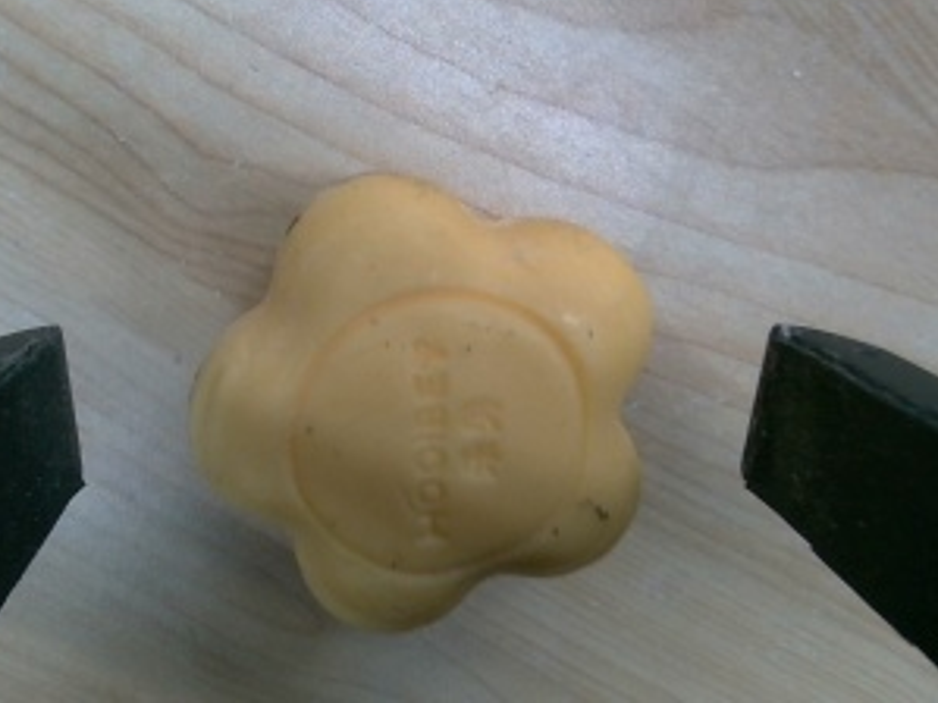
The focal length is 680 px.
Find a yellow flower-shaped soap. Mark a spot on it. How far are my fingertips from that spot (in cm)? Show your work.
Where the fingertips would meet: at (426, 365), depth ≈ 11.2 cm
Yellow flower-shaped soap: at (412, 387), depth ≈ 8.5 cm
Forward = object depth − fingertip depth = 8.5 − 11.2 = -2.7 cm
Right of the fingertips ≈ -0.4 cm
Down from the fingertips ≈ 0.1 cm
Distance = √(forward² + right² + down²) = √((-2.7)² + (-0.4)² + 0.1²) = 2.7 cm
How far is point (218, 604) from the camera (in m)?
0.128
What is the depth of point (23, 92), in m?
0.108
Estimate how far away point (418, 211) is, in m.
0.087
